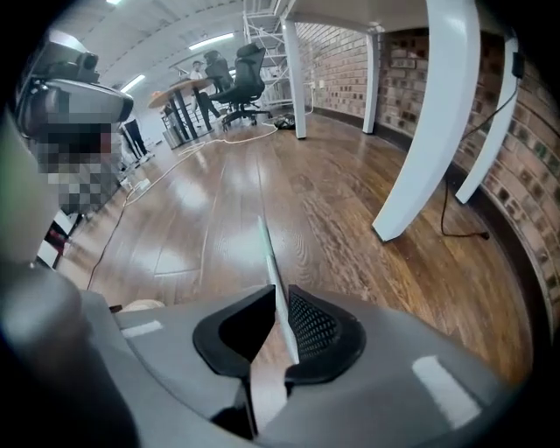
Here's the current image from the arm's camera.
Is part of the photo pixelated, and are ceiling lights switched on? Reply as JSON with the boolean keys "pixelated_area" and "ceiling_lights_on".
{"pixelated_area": true, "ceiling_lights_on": true}
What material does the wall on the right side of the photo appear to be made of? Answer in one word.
Brick
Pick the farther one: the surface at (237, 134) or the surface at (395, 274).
surface at (237, 134)
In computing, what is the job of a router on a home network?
A router directs data between the devices on the home network and the internet.
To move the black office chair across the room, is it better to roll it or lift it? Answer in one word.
Roll
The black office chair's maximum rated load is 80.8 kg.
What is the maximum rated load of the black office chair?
80.8 kg
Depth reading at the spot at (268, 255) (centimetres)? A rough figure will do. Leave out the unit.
27
